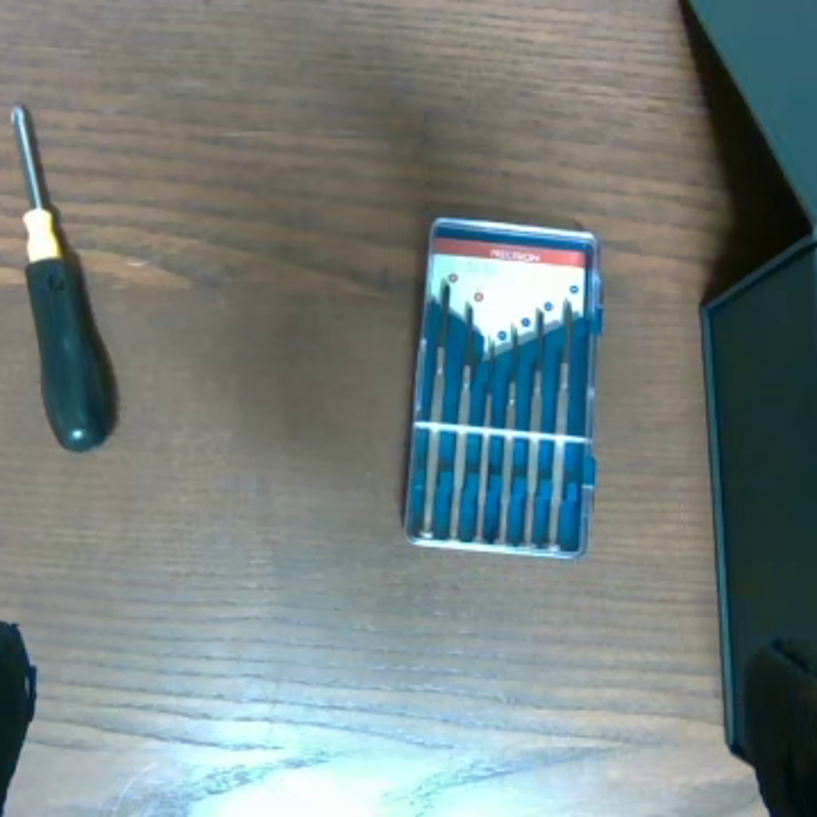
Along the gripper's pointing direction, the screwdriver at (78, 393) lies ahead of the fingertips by 7.1 in.
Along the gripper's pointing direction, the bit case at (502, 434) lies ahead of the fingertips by 7.3 in.
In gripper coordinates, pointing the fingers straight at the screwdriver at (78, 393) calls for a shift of 4.7 in to the left and 1.7 in down.
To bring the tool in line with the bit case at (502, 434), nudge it right.
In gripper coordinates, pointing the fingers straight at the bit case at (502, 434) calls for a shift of 1.7 in to the right and 2.6 in down.
